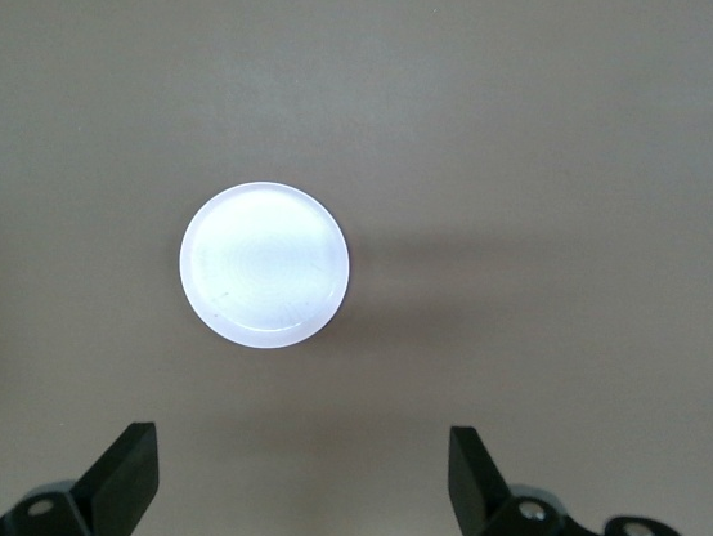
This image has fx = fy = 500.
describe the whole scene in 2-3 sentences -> The view is of a plain, dull grey-brown surface with a bright white disc, probably a plate or shallow dish, left of centre. Soft shadows stretch to the right of it. Two dark gripper fingers come in from the bottom left and bottom right corners, and nothing is held between them.
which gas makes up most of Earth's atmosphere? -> Nitrogen
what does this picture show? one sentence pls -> A round white dish-like object sits on a plain grey-brown surface, with two black gripper fingers at the bottom edge.
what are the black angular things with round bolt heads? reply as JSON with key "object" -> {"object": "gripper fingers"}
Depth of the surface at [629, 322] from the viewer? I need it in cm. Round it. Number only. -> 57
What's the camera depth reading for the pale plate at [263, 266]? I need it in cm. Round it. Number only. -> 55
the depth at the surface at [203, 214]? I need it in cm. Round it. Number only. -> 53
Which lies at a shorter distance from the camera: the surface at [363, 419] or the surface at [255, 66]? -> surface at [255, 66]
